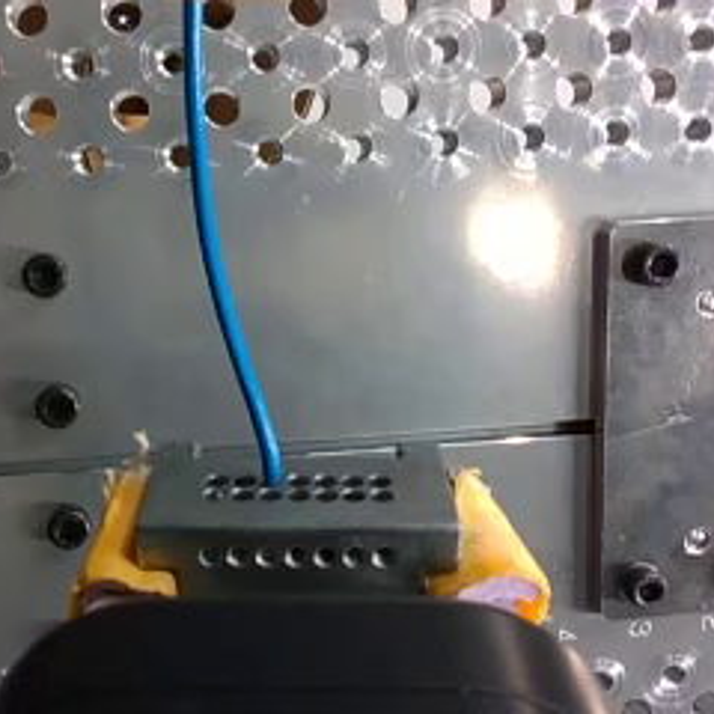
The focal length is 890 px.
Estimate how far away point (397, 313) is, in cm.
21.2
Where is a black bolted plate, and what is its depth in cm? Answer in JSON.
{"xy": [706, 406], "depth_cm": 21.9}
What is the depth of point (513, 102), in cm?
20.4
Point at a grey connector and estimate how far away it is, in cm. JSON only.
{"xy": [296, 522], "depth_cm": 11.2}
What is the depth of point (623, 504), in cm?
22.3
